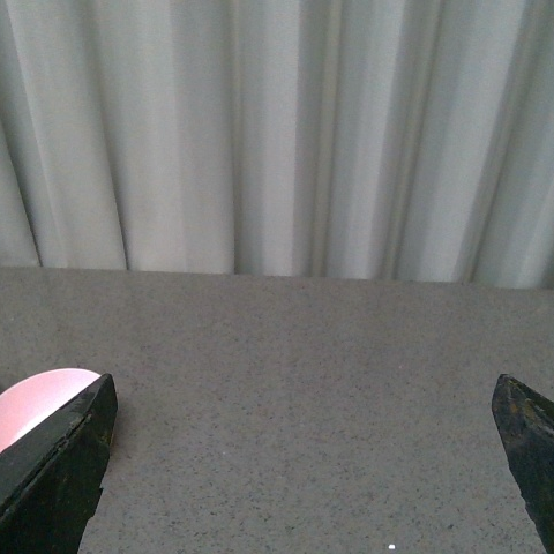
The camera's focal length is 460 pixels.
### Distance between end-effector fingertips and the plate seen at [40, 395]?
About 43.5 cm straight-line.

